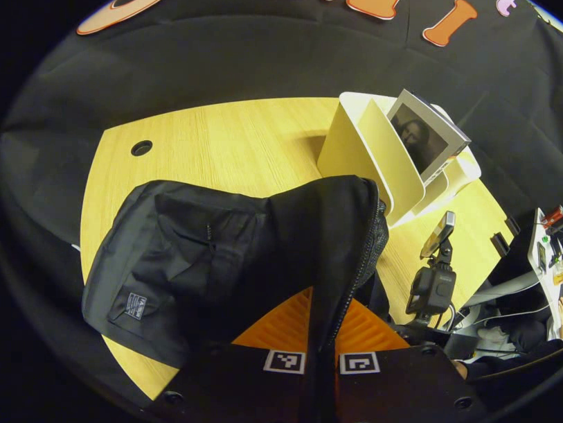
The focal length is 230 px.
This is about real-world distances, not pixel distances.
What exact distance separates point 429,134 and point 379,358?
406mm

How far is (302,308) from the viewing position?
0.367ft

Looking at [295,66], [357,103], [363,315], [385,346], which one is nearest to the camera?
[385,346]

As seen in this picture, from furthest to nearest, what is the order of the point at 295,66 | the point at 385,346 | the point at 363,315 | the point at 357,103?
the point at 295,66 → the point at 357,103 → the point at 363,315 → the point at 385,346

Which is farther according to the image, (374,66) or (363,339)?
(374,66)

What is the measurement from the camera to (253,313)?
0.275 m

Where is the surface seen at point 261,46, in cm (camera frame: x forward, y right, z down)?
(40.0, -7.4, -45.1)

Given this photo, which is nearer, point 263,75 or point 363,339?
point 363,339

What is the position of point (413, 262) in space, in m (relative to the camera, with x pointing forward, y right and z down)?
(0.405, 0.280, 0.129)

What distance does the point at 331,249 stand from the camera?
12.9 centimetres

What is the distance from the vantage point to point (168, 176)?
0.430 meters

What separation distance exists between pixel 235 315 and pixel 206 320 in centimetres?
4.4

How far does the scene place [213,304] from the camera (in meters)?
0.281

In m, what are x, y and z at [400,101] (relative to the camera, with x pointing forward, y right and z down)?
(0.349, 0.231, -0.255)

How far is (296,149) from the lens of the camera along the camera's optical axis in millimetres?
523

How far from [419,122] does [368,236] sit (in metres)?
0.354

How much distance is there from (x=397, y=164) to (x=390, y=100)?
0.191m

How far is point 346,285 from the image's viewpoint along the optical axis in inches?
4.26

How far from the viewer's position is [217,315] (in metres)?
0.272

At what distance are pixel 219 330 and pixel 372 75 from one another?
2.825 ft

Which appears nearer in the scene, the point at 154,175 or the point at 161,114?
the point at 154,175

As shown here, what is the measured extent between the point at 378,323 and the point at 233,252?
10.19 inches

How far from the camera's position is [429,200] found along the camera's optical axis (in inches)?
16.03
